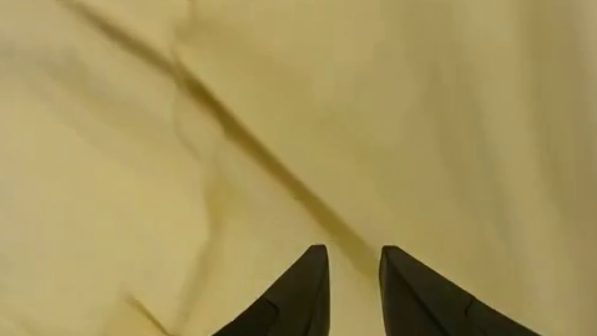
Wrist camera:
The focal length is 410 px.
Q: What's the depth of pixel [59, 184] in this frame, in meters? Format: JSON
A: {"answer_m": 0.202}
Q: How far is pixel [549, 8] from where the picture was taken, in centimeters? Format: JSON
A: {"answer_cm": 10.5}
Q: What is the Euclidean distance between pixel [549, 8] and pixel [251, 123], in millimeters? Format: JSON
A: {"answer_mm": 98}
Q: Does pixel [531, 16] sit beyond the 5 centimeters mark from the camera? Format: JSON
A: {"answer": true}
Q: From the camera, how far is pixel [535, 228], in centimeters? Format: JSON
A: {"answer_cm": 12.0}
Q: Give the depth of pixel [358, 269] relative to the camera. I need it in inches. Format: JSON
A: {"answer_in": 5.8}
